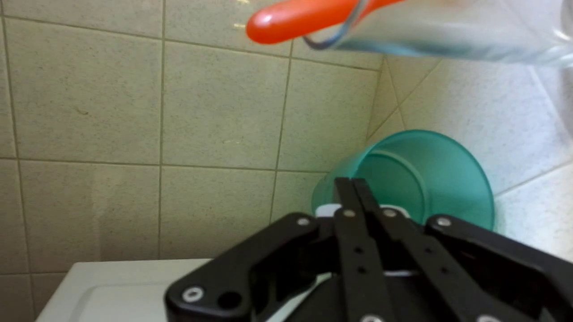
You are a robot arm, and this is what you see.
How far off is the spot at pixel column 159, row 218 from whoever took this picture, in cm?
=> about 31.6 centimeters
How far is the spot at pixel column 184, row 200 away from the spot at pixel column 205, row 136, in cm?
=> about 6.7 centimeters
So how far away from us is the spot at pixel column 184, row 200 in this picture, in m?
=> about 0.316 meters
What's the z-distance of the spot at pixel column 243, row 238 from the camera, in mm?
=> about 345 millimeters
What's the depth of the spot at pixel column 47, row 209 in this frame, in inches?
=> about 11.3 inches
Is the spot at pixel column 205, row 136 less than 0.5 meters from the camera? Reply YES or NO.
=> YES
